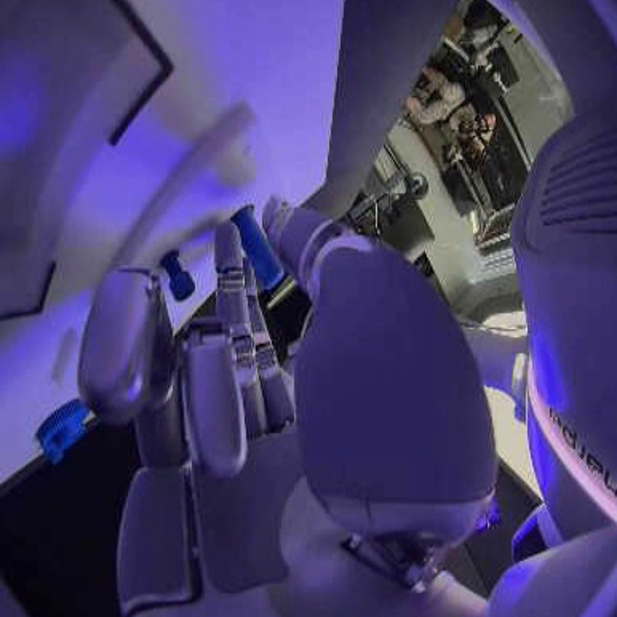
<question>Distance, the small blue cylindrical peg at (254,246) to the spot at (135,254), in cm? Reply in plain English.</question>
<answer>The direct distance between the small blue cylindrical peg at (254,246) and the spot at (135,254) works out to 6.5cm.</answer>
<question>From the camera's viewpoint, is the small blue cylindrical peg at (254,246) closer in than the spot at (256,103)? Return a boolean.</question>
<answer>False</answer>
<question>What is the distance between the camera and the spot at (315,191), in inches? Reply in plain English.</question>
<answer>Along the camera's viewing axis, the spot at (315,191) is 8.9in out.</answer>
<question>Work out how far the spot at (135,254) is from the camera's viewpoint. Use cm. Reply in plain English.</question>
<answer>Relative to the camera, the spot at (135,254) sits at a depth of 7.7cm.</answer>
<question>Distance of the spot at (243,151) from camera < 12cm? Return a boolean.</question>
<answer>True</answer>
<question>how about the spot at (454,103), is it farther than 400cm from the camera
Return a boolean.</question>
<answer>False</answer>
